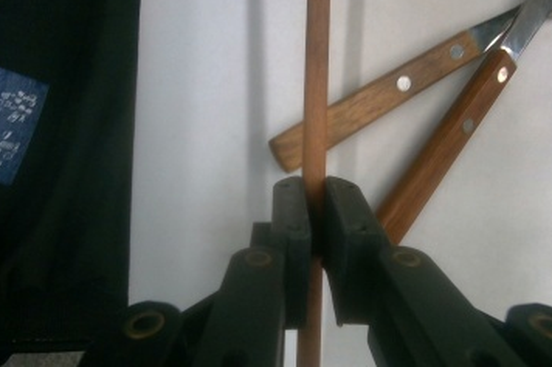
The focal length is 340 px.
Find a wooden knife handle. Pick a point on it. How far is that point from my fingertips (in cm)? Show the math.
Where the fingertips would meet: pixel (309, 206), depth ≈ 11.2 cm
Wooden knife handle: pixel (400, 208), depth ≈ 14.0 cm
Forward = object depth - fingertip depth = 14.0 - 11.2 = 2.8 cm
Right of the fingertips ≈ 4.0 cm
Down from the fingertips ≈ 0.3 cm
Total distance = √(forward² + right² + down²) = √(2.8² + 4.0² + 0.3²) = 4.9 cm
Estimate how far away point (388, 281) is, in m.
0.065
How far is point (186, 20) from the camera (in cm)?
13.9
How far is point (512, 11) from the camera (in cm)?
14.9
